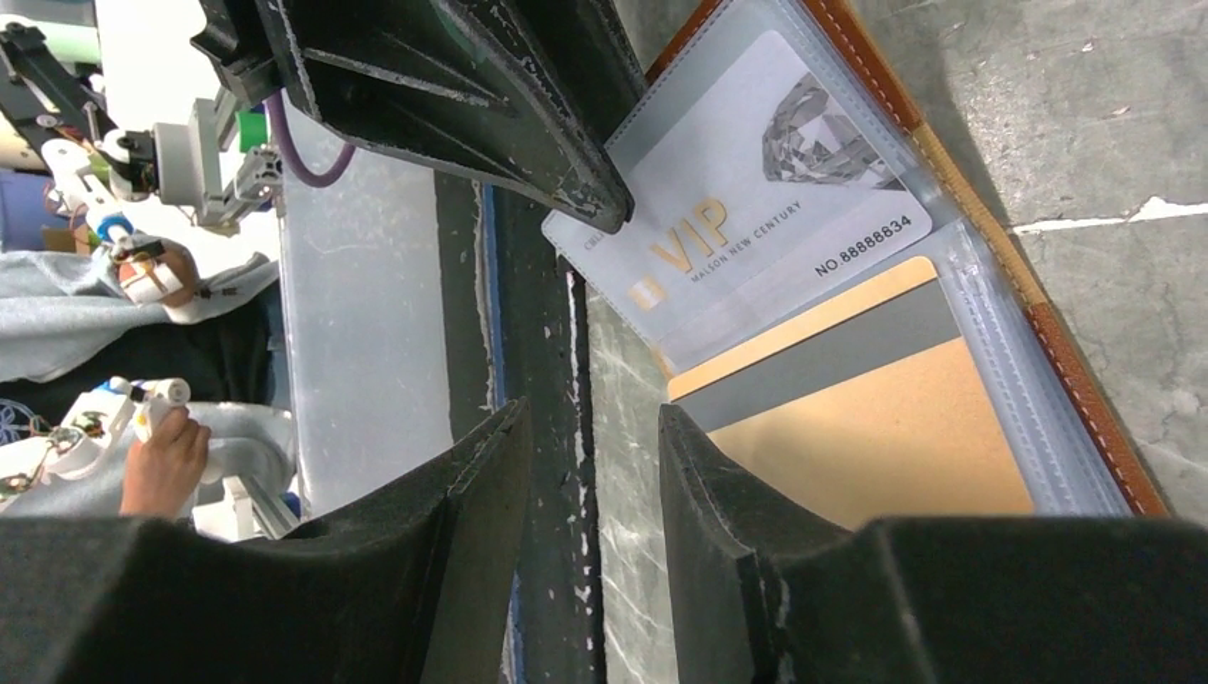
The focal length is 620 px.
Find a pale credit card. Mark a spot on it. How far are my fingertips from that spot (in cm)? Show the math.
Where the fingertips would meet: at (591, 416), depth ≈ 14.9 cm
Pale credit card: at (778, 207), depth ≈ 14.1 cm
Forward = object depth − fingertip depth = 14.1 − 14.9 = -0.8 cm
Right of the fingertips ≈ 4.3 cm
Down from the fingertips ≈ -4.9 cm
Straight-line distance = √(forward² + right² + down²) = √((-0.8)² + 4.3² + (-4.9)²) = 6.6 cm
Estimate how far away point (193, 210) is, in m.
0.879
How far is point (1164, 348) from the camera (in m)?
0.108
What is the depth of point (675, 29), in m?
0.192
